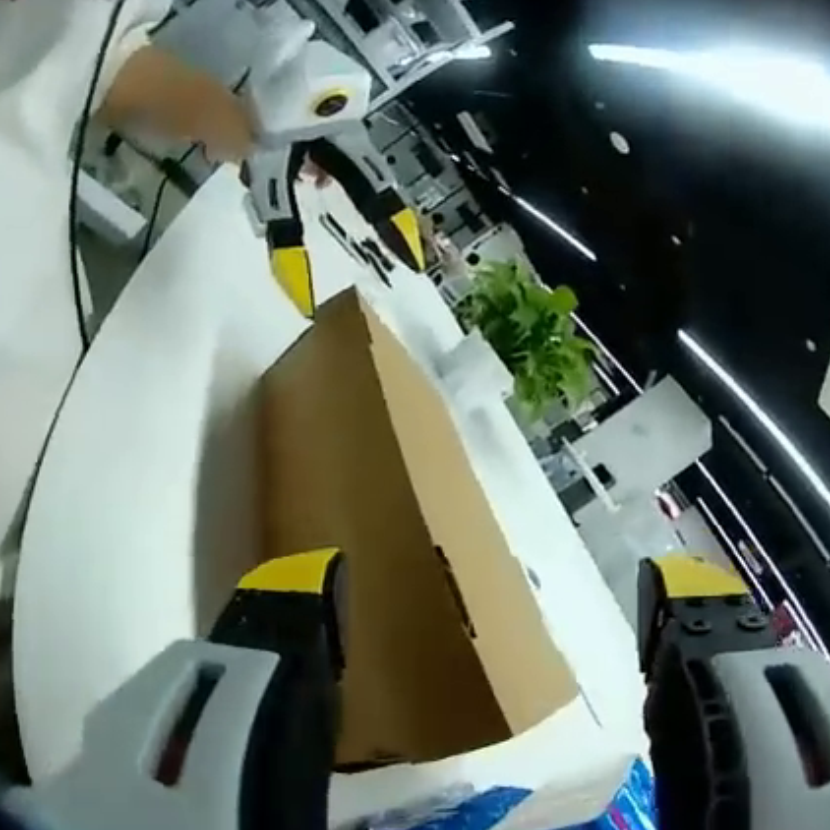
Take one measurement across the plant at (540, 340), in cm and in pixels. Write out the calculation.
Real span ≈ 35.9 cm
Edges: (488, 265), (581, 397)
Span in the image = √((581 - 488)² + (397 - 265)²) = 161 px
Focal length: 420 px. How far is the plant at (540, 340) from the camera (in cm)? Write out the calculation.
Distance from the camera = focal length × real span / span in the image = 420 × 35.9 / 161 = 93.7 cm
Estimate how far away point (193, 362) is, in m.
0.241
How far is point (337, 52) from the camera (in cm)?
19.4
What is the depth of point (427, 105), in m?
4.945
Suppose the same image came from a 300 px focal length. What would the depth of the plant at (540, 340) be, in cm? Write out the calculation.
Distance from the camera = focal length × real span / span in the image = 300 × 35.9 / 161 = 66.9 cm
